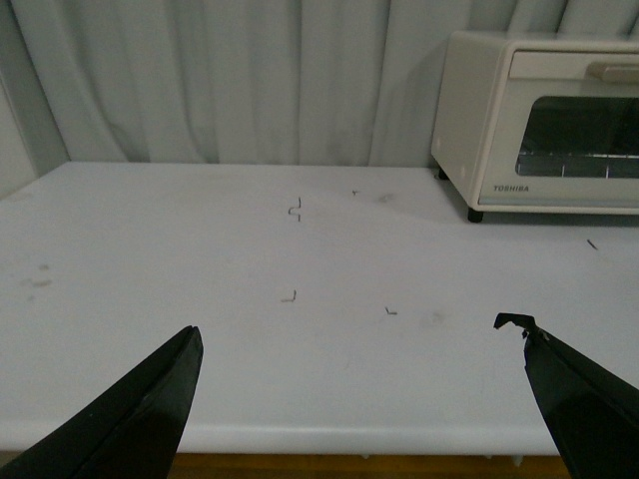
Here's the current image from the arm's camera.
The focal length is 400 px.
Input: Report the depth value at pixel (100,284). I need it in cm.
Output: approximately 41.9 cm
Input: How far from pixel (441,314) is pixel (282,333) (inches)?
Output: approximately 6.1 in
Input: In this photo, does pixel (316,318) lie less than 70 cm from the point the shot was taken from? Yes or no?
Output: yes
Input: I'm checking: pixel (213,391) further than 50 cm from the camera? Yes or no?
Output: no
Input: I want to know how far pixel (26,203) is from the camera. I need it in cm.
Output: approximately 57.8 cm
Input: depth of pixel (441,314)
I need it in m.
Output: approximately 0.385 m
